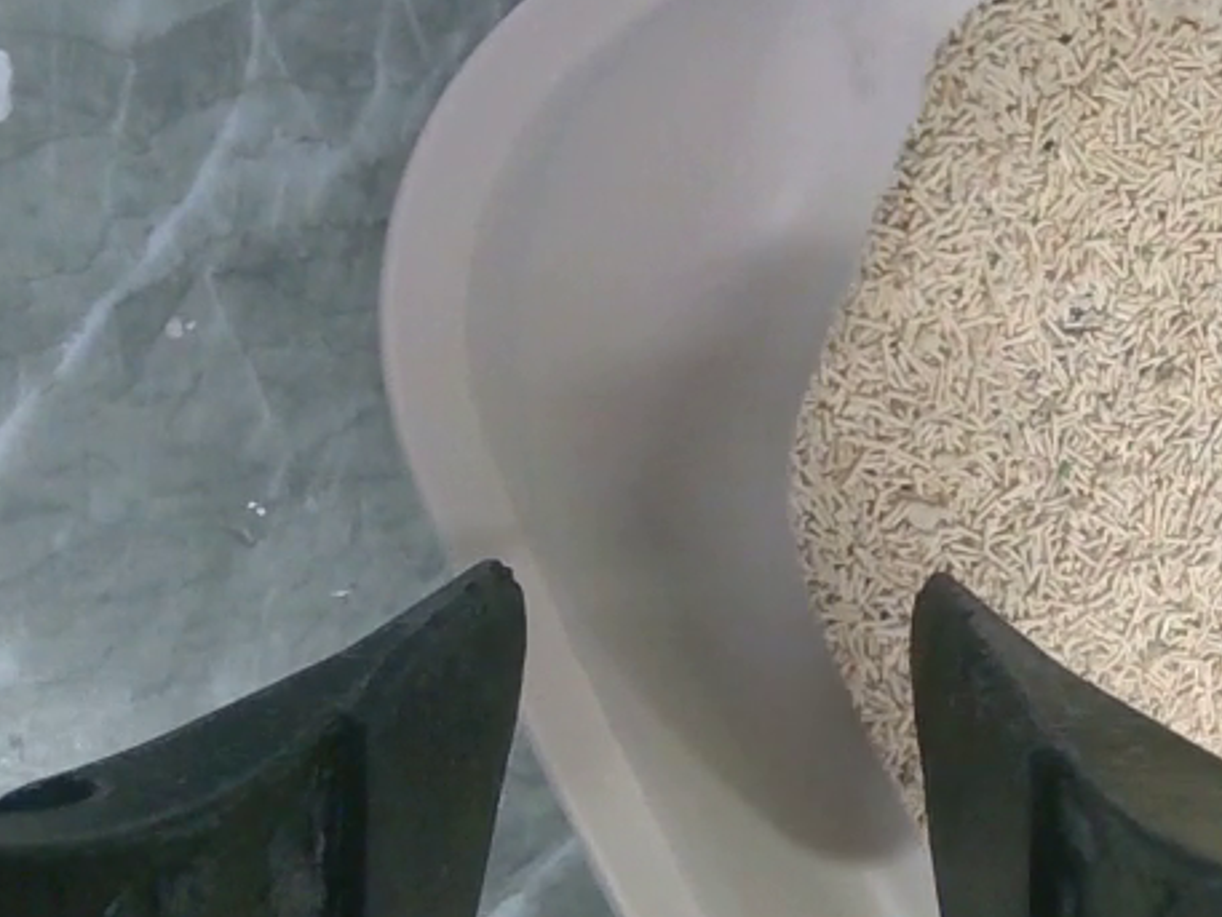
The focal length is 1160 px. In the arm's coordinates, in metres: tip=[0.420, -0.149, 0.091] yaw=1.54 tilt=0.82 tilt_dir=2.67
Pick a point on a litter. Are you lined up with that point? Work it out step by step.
Litter: at (1156, 338)
Spot straight below the gripper: (557, 476)
Offset right in the picture ≈ 0.139 m
Offset up in the picture ≈ 0.024 m
Picture right, in the arm's axes = (cos(yaw), sin(yaw)) = (cos(1.54), sin(1.54)) = (0.031, 1.000)
Picture up, in the arm's axes = (-sin(yaw), cos(yaw)) = (-1.000, 0.031)
Move = offset right × picture right + offset up × picture up = 0.139 × (0.031, 1.000) + 0.024 × (-1.000, 0.031) = (-0.020, 0.140) m
Target = tip + move = (0.420, -0.149) + (-0.020, 0.140) = (0.400, -0.009) m
Length of the move = √((-0.020)² + 0.140²) = 0.141 m
Lined up (within 0.02 m)? 0.141 ≥ 0.02, so no
